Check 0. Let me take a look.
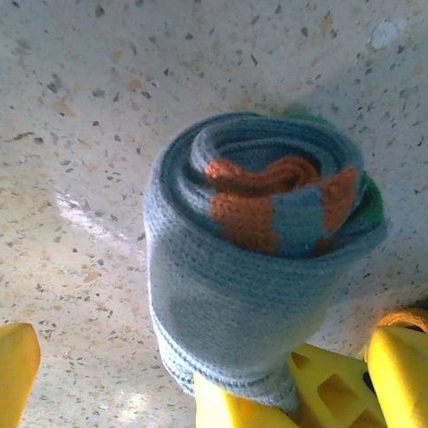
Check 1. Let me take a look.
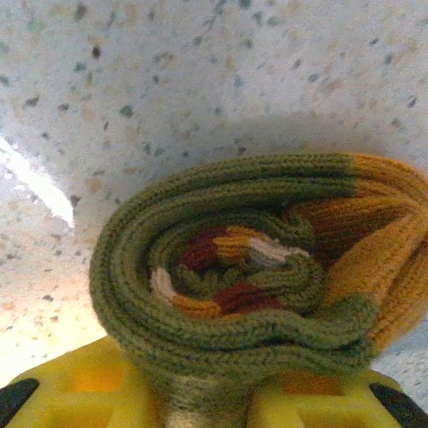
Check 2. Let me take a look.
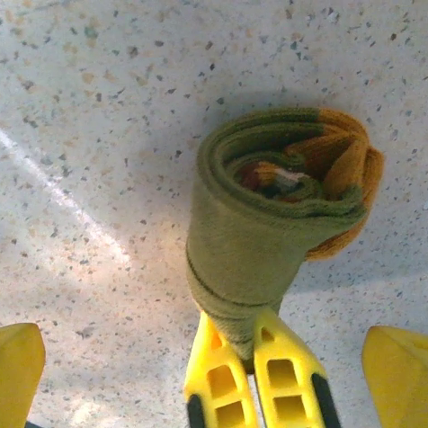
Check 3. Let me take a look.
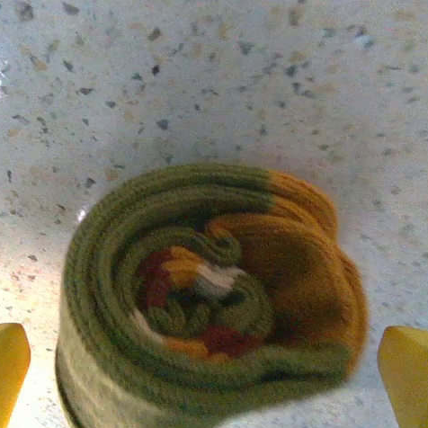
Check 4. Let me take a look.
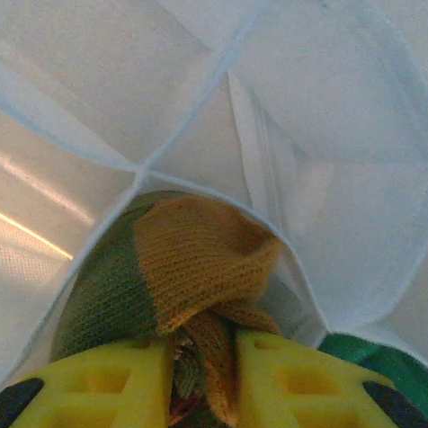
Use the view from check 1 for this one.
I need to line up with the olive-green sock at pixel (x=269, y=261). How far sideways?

right 0.015 m

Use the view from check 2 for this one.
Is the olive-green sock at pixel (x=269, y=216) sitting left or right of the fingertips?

right

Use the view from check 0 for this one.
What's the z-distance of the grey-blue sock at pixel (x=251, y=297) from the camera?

about 0.074 m

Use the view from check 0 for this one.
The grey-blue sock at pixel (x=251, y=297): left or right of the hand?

right

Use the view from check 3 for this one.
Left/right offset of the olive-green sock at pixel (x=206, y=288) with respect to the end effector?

right 0.001 m

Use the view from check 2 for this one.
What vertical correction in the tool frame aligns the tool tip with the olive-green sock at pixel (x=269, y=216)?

up 0.027 m

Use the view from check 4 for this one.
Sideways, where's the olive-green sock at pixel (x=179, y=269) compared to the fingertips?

left 0.006 m

